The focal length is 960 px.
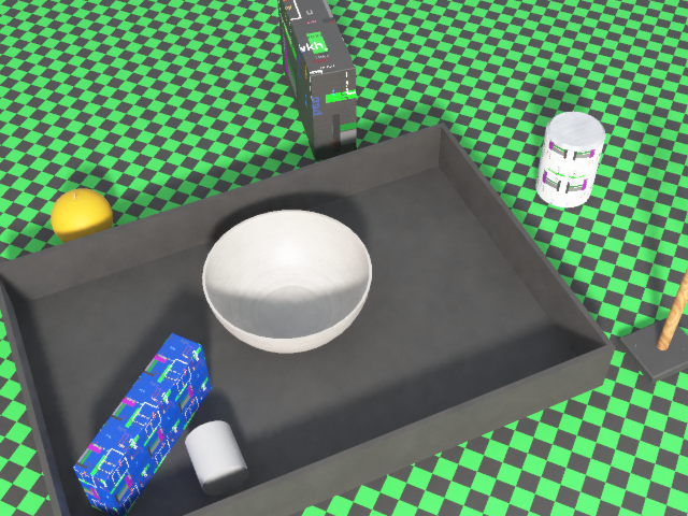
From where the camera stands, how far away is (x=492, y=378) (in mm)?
1098

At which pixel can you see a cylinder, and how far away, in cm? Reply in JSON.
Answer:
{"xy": [216, 458], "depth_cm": 98.2}

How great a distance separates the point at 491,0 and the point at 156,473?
963mm

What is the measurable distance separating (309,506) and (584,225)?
1.727ft

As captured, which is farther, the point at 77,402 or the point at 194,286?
the point at 194,286

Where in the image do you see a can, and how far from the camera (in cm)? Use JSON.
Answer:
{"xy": [570, 159], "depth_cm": 120.2}

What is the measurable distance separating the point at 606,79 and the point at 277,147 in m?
0.509

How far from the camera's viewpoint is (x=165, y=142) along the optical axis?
4.492 ft

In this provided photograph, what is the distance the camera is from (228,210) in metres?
1.214

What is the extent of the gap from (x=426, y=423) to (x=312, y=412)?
152 mm

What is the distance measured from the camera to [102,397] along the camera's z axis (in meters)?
1.091

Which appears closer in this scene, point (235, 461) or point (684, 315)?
point (235, 461)

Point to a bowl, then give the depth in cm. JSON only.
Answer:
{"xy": [287, 280], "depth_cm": 118.9}

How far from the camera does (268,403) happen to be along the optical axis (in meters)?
1.082

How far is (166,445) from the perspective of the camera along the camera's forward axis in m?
1.030

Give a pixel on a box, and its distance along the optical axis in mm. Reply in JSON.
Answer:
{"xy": [319, 75], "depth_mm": 1224}

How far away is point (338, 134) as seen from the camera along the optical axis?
130.8 cm

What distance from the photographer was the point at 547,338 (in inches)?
44.62

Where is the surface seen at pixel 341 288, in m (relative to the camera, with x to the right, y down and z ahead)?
(-0.003, 0.037, 1.164)

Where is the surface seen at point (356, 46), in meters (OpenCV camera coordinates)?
(0.019, -0.331, 1.504)

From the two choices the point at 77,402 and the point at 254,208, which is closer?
the point at 77,402
